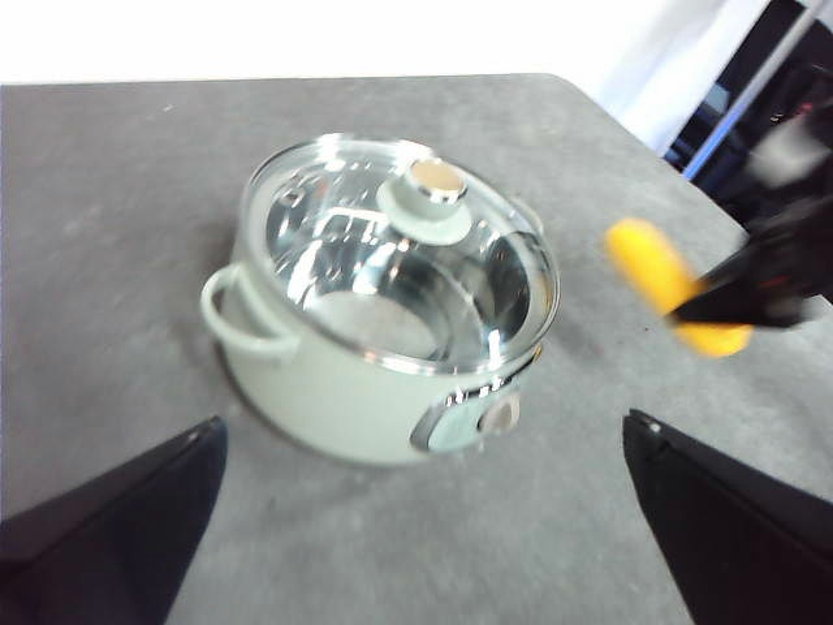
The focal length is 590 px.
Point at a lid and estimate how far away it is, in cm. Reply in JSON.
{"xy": [383, 241], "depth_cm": 51.8}
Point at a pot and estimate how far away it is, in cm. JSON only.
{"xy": [388, 289], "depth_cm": 55.5}
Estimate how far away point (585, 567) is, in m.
0.458
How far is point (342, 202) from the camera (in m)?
0.490
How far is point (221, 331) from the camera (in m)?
0.351
